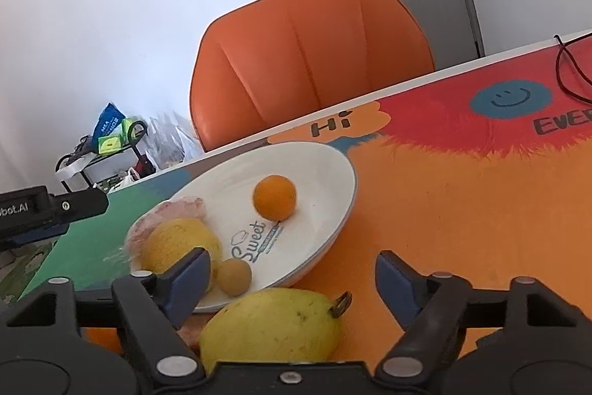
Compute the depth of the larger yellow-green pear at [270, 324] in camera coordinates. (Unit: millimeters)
It's 175 millimeters away.
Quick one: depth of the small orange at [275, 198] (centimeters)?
It's about 30.8 centimeters away.
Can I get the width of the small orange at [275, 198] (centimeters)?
Close to 3.7 centimeters.
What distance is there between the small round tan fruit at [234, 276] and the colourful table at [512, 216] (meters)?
Around 0.202 meters.
